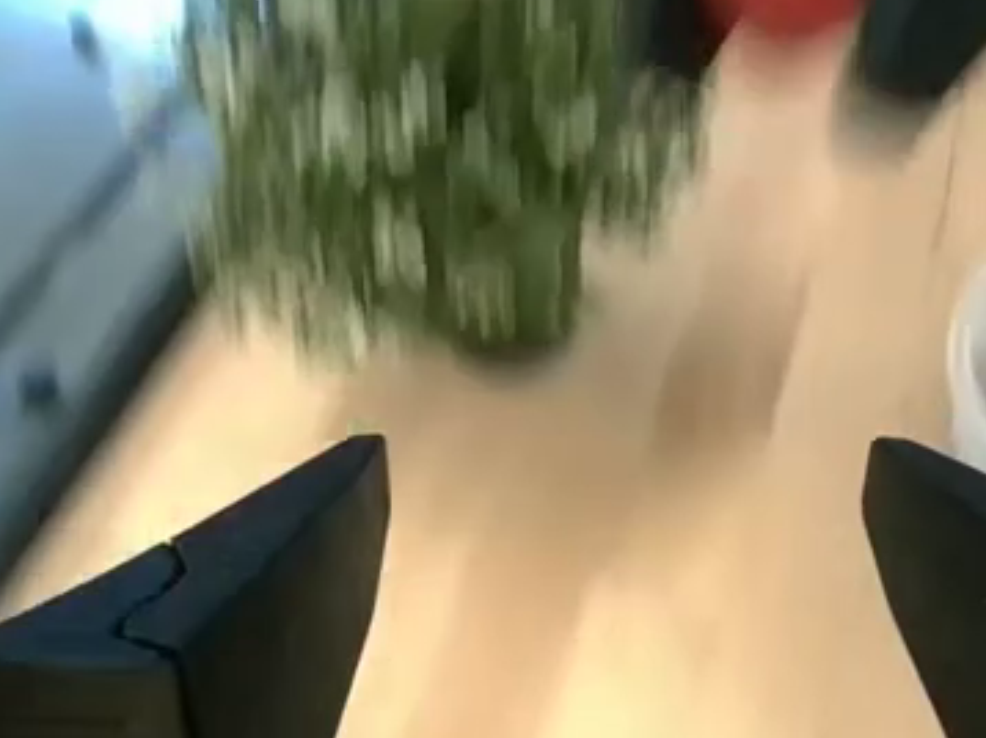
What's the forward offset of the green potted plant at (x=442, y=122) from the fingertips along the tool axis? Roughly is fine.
~14 centimetres
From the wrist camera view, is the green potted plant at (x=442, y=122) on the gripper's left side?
yes
